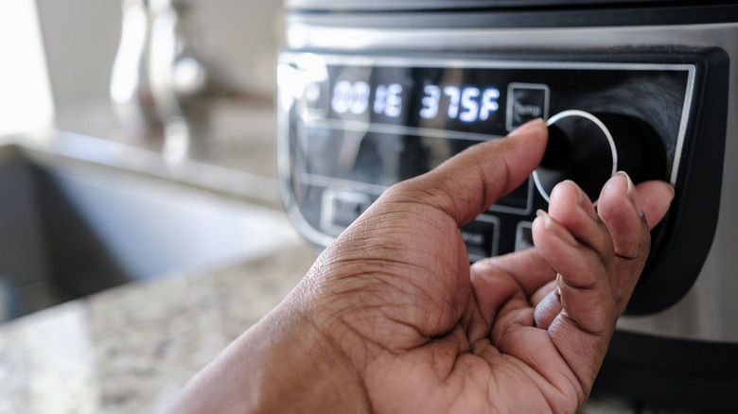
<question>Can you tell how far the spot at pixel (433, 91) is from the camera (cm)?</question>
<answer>37.3</answer>
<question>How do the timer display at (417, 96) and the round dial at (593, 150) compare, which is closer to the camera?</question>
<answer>round dial</answer>
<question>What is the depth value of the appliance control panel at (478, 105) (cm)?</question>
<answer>36.1</answer>
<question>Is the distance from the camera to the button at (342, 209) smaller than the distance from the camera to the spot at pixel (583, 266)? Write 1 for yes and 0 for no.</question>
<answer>0</answer>
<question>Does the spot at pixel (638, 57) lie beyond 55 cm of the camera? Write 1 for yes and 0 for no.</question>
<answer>0</answer>
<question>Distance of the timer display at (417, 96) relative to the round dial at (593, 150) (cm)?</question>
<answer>8.7</answer>
